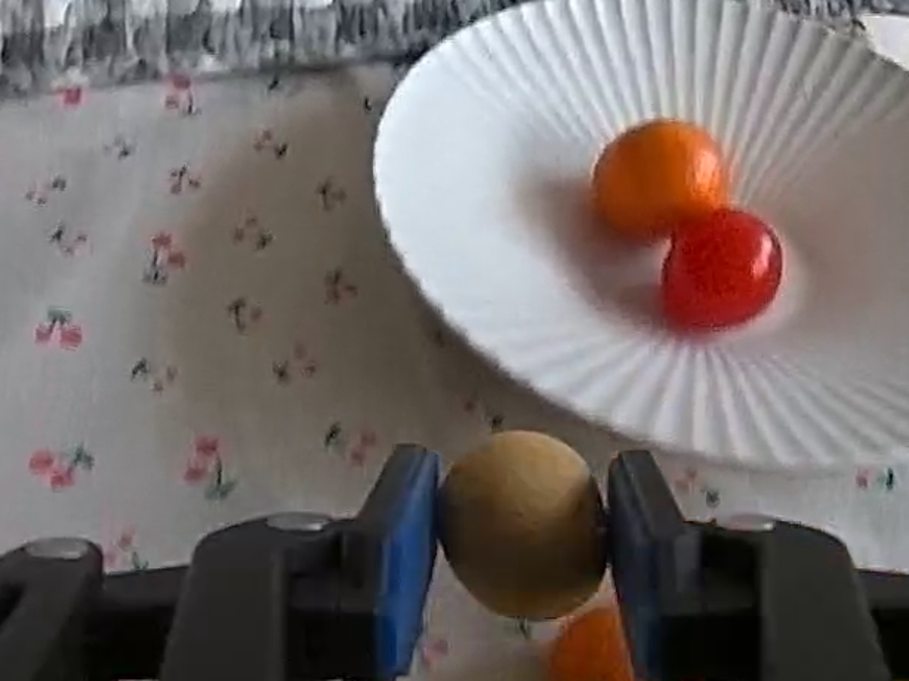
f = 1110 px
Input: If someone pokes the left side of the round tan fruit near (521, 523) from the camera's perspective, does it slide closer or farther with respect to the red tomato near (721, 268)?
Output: closer
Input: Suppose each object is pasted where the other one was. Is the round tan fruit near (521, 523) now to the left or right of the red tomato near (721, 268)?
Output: right
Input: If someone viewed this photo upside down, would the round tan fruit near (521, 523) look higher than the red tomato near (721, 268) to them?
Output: yes
